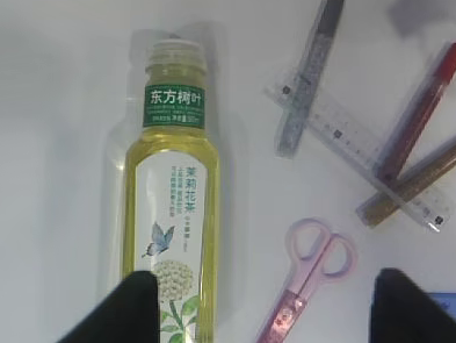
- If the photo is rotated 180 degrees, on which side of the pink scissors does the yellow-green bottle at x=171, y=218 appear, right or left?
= right
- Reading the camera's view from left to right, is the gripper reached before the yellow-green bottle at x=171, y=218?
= no
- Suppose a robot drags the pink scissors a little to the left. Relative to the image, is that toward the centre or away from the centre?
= toward the centre
